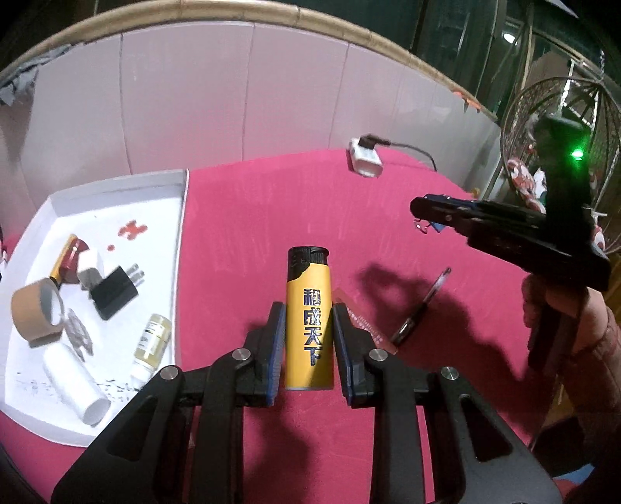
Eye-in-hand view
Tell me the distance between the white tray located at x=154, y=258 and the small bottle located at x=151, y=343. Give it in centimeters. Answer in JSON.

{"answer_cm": 10.5}

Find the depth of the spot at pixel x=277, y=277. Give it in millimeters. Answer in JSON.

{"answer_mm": 227}

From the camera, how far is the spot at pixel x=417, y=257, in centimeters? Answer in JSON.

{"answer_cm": 28.0}

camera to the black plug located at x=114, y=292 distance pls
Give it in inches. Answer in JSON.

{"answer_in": 6.1}

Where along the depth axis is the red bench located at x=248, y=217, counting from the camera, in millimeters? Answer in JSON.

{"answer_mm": 282}

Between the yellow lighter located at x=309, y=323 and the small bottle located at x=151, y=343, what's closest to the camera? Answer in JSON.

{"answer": "yellow lighter"}

